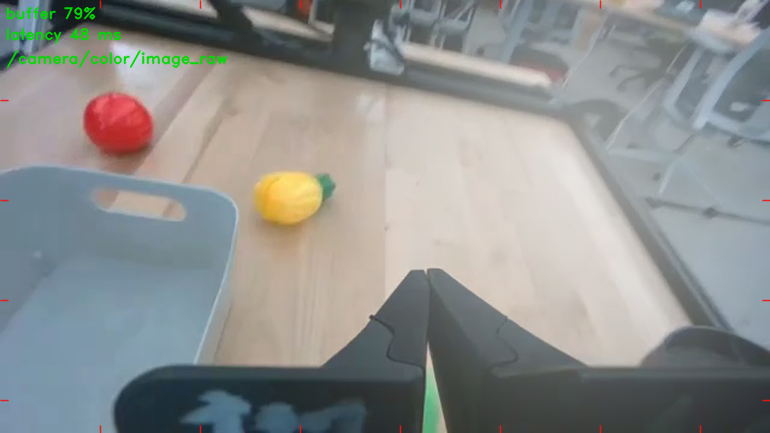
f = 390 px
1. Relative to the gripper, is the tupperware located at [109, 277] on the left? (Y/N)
Y
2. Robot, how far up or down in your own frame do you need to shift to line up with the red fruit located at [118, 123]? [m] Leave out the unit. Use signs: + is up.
+0.014
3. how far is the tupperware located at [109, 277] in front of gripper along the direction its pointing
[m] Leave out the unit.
0.147
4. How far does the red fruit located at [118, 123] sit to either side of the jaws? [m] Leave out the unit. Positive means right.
-0.251
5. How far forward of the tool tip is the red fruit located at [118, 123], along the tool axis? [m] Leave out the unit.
0.257
